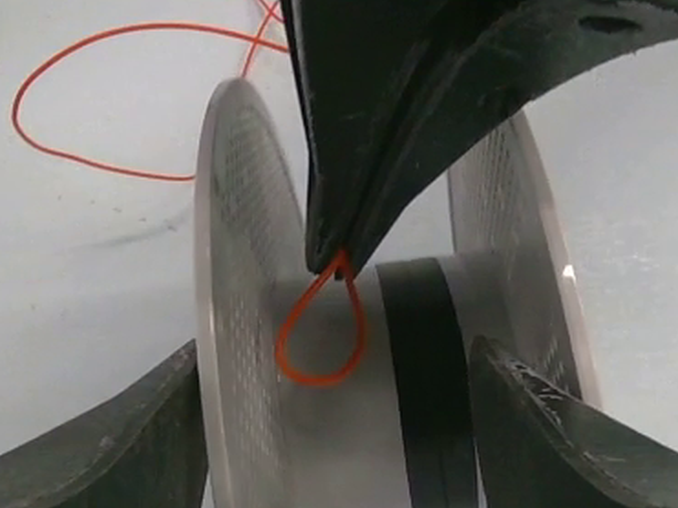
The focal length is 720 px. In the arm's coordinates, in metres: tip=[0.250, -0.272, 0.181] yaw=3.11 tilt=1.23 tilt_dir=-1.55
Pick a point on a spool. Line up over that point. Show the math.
Spool: at (322, 474)
Where the gripper would land: (360, 383)
Offset right in the picture: about -0.011 m
Offset up in the picture: about -0.021 m
Picture right, in the arm's axes = (cos(yaw), sin(yaw)) = (cos(3.11), sin(3.11)) = (-1.000, 0.032)
Picture up, in the arm's axes = (-sin(yaw), cos(yaw)) = (-0.032, -1.000)
Move = offset right * picture right + offset up * picture up = -0.011 * (-1.000, 0.032) + (-0.021) * (-0.032, -1.000) = (0.012, 0.021) m
New position = tip + move = (0.250, -0.272) + (0.012, 0.021) = (0.262, -0.251) m
Length of the move = sqrt(0.012^2 + 0.021^2) = 0.024 m
Lined up before the move (within 0.02 m)? 0.024 >= 0.02, so no
